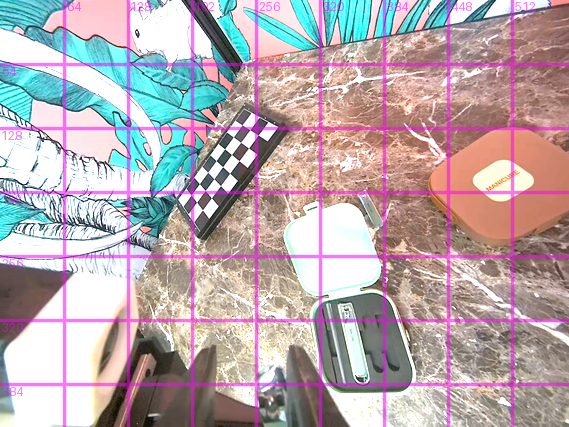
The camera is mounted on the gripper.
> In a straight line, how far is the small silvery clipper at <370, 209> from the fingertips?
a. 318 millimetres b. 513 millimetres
a
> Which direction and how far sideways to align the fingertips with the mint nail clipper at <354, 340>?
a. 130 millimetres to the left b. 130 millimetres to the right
b
